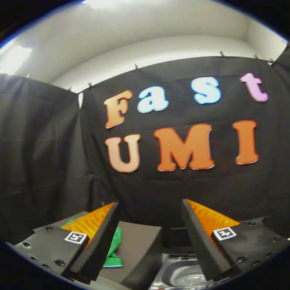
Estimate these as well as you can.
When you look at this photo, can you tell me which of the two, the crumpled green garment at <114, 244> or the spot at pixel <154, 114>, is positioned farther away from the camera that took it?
the spot at pixel <154, 114>

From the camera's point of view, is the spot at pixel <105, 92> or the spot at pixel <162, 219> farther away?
the spot at pixel <105, 92>

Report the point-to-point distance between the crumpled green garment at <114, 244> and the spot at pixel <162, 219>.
about 73.9 cm

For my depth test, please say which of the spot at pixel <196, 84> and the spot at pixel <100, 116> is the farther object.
the spot at pixel <100, 116>

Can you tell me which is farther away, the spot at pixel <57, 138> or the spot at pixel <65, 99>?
the spot at pixel <65, 99>

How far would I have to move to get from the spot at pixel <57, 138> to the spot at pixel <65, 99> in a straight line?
about 52.1 cm

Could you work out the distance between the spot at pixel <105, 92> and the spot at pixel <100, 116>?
about 30.7 cm

